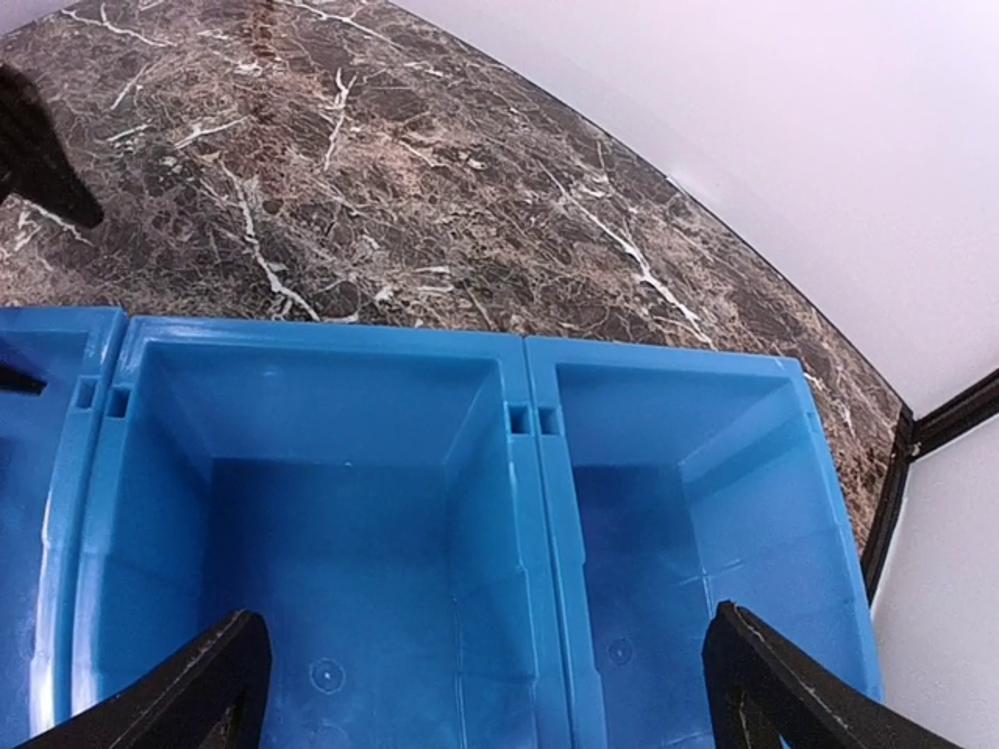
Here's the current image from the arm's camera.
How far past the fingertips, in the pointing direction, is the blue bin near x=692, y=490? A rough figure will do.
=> Close to 18 cm.
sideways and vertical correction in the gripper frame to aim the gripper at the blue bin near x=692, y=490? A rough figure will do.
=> To center the blue bin near x=692, y=490 on the tool axis, the gripper moves 13 cm right and 11 cm down.
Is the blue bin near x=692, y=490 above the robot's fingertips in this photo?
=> Yes.
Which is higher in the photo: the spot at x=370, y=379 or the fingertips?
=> In the photo, the spot at x=370, y=379 appears higher than the fingertips.
